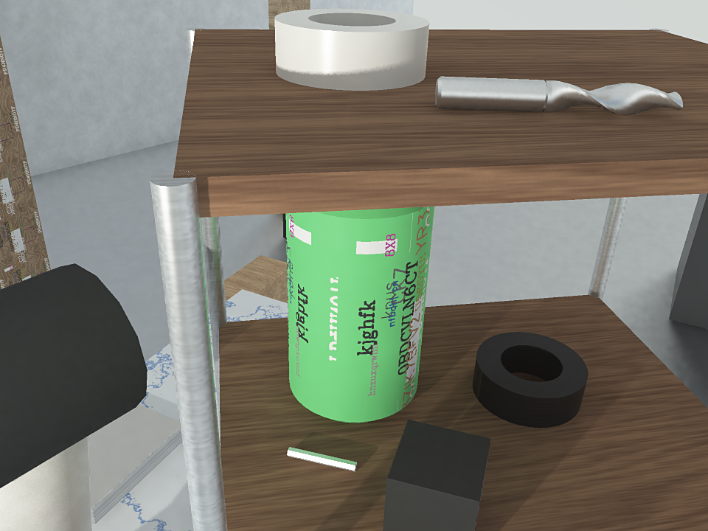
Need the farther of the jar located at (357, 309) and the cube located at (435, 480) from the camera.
the jar
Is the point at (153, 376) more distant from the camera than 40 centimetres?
yes
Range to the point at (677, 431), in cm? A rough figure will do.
about 33 centimetres
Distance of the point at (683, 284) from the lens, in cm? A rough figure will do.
about 226 centimetres
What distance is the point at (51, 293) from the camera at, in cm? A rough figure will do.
about 30 centimetres
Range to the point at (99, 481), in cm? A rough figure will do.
about 72 centimetres
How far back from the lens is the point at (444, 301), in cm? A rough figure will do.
about 240 centimetres
